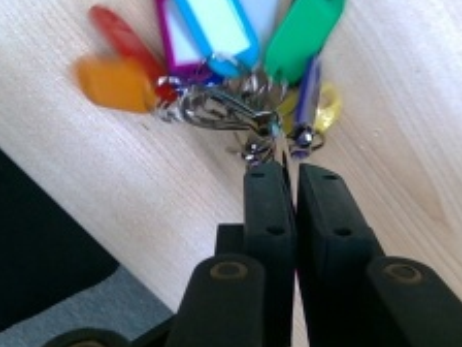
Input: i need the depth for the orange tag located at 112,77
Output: 7.1 in
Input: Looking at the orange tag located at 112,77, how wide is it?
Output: 0.8 in
